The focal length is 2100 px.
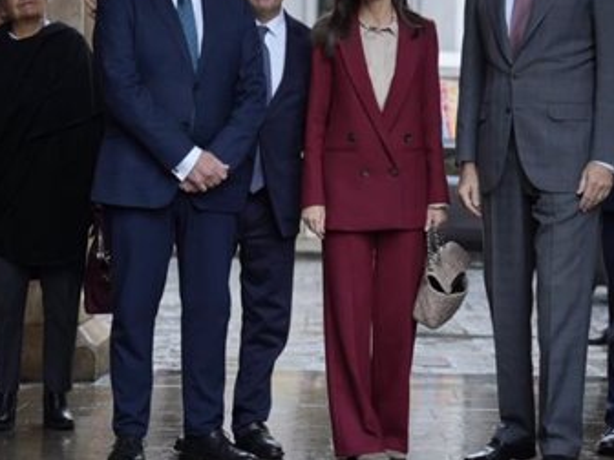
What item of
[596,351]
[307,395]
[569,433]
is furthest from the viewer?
[596,351]

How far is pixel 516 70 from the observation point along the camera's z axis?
7.49m

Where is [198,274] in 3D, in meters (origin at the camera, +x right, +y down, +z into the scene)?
(-0.40, 0.16, 7.71)

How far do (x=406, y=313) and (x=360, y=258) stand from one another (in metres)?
0.26

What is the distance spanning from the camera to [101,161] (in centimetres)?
762

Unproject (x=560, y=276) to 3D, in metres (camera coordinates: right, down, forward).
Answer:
(0.89, 0.16, 7.44)

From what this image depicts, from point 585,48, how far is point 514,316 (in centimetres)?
102

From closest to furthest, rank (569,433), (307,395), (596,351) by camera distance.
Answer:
(569,433), (307,395), (596,351)

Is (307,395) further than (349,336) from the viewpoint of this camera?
Yes

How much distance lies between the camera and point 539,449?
7865mm

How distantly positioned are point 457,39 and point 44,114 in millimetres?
25353

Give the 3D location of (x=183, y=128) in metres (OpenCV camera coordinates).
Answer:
(-0.44, -0.37, 7.57)

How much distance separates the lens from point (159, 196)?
7.54 metres

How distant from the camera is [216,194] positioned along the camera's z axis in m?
7.64

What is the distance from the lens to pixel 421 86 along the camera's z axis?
7.78m

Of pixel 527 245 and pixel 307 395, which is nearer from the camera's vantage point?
pixel 527 245

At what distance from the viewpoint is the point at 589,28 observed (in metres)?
7.46

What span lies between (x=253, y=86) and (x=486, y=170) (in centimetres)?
91

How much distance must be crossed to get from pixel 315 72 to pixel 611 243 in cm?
142

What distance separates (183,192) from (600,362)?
5.40 meters

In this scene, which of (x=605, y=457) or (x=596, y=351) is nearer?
(x=605, y=457)

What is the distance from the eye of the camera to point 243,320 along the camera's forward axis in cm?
818

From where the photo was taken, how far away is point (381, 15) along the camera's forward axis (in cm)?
784
